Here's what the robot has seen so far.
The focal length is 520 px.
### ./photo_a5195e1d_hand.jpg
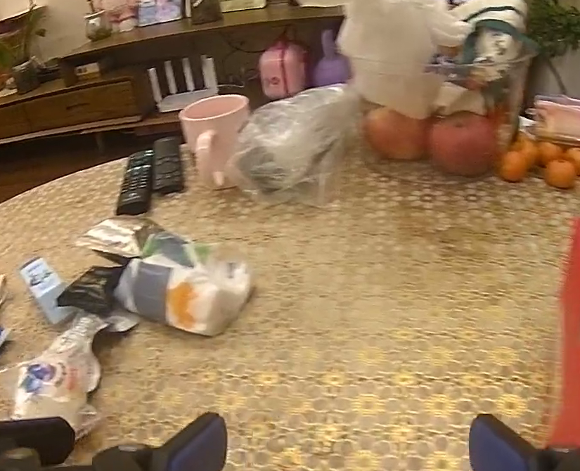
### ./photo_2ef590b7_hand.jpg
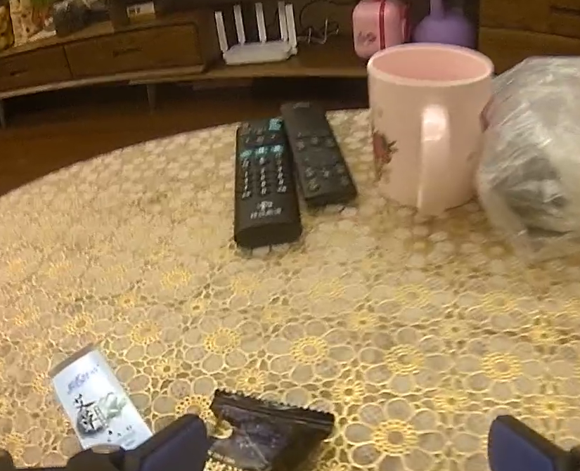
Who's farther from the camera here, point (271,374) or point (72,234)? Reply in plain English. Farther: point (72,234)
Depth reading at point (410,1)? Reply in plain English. It's about 143.8 cm away.
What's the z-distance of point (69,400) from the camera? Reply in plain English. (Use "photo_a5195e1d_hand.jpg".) About 32.5 cm from the camera.
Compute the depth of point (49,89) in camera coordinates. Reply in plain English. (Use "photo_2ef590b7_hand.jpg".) About 186.6 cm.
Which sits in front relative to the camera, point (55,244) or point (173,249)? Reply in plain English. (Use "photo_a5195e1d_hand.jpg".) point (173,249)
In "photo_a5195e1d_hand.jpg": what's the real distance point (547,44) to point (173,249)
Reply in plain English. It's about 147.0 cm.
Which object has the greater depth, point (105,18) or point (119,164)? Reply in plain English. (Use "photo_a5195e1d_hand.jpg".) That would be point (105,18).
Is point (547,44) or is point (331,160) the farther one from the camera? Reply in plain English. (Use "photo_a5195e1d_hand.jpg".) Point (547,44) lies farther out.
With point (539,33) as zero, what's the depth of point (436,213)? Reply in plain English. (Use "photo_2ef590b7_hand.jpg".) -90.7 cm.
